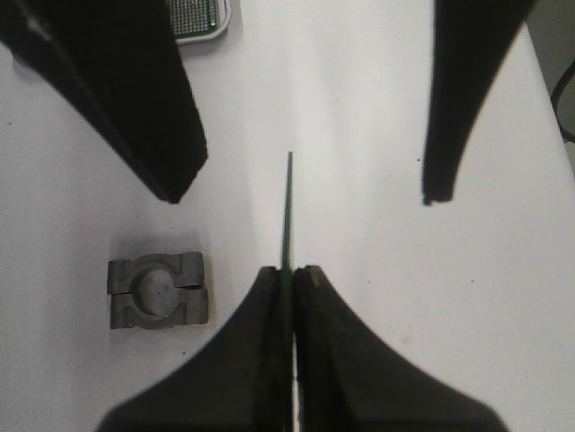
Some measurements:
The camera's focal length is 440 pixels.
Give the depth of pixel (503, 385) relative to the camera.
Around 8.9 in.

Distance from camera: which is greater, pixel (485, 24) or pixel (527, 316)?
Pixel (527, 316).

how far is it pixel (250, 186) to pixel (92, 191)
Around 3.8 in.

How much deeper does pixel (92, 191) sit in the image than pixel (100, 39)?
Around 7.2 in.

